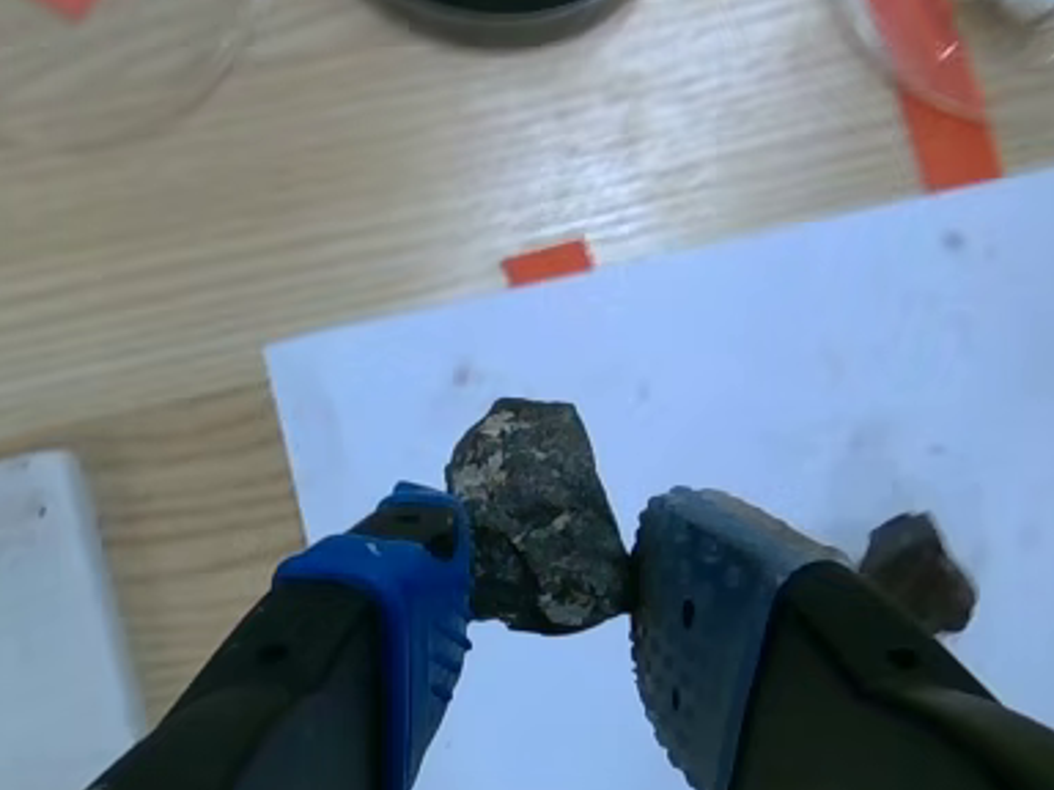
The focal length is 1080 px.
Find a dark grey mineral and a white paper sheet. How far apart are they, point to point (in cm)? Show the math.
Dark grey mineral: at (553, 563), depth ≈ 13.9 cm
White paper sheet: at (937, 352), depth ≈ 24.6 cm
Offset across the image ≈ 10.8 cm
Depth offset = 24.6 − 13.9 = 10.7 cm
Distance = √(offset across the image² + depth offset²) = √(10.8² + 10.7²) = 15.2 cm
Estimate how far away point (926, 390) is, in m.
0.245
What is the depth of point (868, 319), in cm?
24.6
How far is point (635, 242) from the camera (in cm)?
24.6
